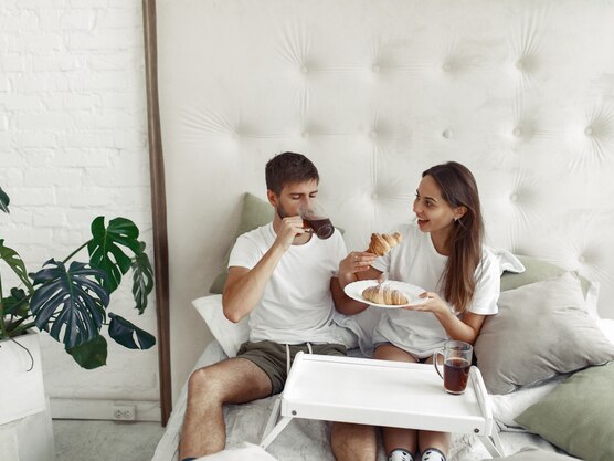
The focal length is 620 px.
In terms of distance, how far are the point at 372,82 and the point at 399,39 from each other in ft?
0.54

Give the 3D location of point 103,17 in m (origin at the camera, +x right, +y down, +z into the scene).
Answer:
(-0.72, -0.75, 2.20)

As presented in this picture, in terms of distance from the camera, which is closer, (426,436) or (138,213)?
(426,436)

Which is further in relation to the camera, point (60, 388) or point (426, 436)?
point (60, 388)

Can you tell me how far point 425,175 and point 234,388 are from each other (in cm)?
83

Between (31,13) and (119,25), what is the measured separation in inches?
12.5

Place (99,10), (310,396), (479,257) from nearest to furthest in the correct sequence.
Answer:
(310,396) → (479,257) → (99,10)

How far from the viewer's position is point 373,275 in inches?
75.3

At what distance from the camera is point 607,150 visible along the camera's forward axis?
2.06m

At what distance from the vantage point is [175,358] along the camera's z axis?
2.41 meters

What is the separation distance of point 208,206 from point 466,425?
1.24 m

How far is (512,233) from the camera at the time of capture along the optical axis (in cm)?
215

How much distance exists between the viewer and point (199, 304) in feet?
6.89

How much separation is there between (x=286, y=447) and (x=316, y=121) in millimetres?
1118

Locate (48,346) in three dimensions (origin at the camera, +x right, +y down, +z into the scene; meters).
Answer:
(-1.03, 0.46, 2.48)

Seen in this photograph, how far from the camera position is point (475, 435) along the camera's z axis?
152 cm

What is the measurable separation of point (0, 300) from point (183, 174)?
72cm

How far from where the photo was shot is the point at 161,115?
2218 mm

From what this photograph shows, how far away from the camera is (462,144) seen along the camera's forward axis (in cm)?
211

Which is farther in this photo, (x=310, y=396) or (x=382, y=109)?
(x=382, y=109)

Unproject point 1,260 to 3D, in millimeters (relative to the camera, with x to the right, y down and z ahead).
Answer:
(-1168, 114, 2391)

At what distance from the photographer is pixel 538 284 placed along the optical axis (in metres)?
1.85

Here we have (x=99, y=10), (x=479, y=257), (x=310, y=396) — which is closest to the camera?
(x=310, y=396)
